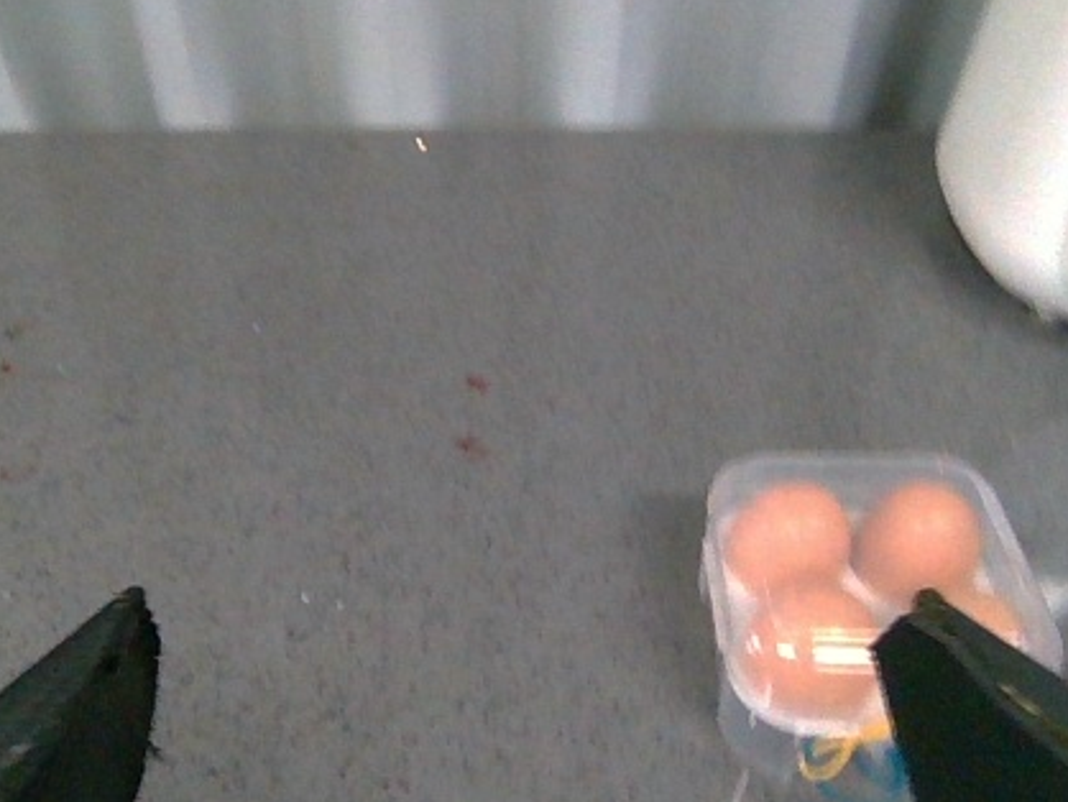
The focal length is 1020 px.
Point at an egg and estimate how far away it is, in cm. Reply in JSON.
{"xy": [790, 532], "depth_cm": 35.0}
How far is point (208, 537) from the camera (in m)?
0.440
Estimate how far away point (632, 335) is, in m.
0.534
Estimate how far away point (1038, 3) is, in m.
0.468
